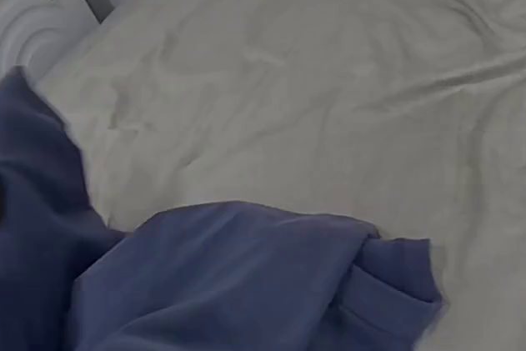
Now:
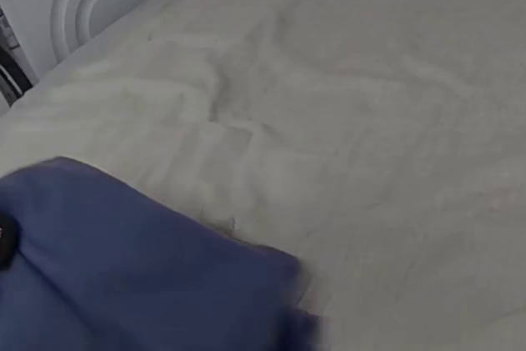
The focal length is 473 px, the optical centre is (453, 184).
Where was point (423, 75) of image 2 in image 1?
[254, 60]
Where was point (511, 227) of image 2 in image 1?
[281, 151]
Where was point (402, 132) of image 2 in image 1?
[229, 105]
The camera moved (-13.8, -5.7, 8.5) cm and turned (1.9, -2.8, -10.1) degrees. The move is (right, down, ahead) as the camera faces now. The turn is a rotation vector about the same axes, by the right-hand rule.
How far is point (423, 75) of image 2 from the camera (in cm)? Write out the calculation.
Same point in image 1: (254, 60)
Lens distortion: too large to triangulate
Depth ≈ 39.2 cm
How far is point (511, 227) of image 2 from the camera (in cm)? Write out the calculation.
Same point in image 1: (281, 151)
Lens distortion: too large to triangulate
Depth ≈ 25.8 cm
